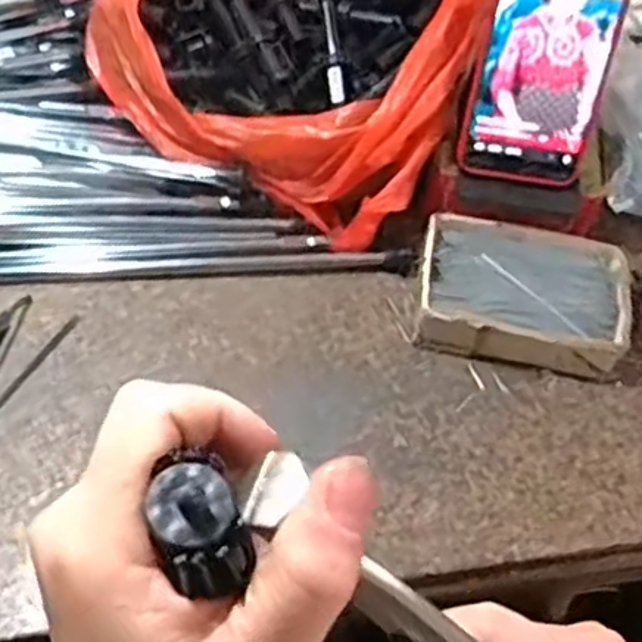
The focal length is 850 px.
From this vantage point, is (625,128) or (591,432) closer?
(591,432)

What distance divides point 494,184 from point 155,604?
44.8 centimetres

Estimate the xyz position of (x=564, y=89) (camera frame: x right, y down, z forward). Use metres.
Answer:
(0.149, -0.142, 0.547)

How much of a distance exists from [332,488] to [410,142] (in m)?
0.411

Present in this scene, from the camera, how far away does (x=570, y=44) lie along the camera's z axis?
53.9 centimetres

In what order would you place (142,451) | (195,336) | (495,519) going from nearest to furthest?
(142,451) < (495,519) < (195,336)

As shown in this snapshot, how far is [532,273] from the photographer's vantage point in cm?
57.0

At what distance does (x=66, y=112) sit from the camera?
615 mm

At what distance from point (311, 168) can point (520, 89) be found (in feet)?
0.453

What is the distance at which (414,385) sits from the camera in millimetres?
544

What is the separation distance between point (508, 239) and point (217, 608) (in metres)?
0.432

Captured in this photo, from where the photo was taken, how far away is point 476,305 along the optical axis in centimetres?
55.1

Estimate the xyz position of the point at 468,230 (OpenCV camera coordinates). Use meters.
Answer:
(0.097, -0.059, 0.578)

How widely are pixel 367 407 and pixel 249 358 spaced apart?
80 mm

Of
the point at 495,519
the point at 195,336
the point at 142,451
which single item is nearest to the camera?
the point at 142,451

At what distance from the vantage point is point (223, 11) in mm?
578

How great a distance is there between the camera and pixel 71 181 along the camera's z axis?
1.897ft

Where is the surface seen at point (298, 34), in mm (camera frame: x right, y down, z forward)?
(-16, -192, 586)

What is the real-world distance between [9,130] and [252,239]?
0.624ft

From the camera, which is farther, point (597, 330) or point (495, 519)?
point (597, 330)

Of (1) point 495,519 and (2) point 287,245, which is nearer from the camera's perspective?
(1) point 495,519

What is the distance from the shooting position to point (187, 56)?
22.69 inches

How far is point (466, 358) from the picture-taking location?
0.558m
